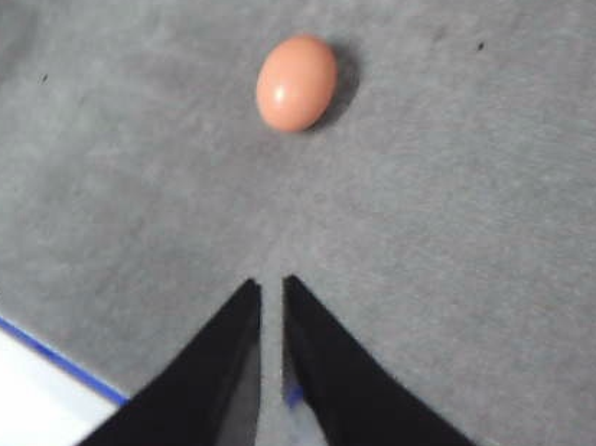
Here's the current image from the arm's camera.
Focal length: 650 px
The egg, left or right of the fingertips, and how much? Right by 1.5 centimetres
tcp to the egg along the approach axis, how far 23.9 centimetres
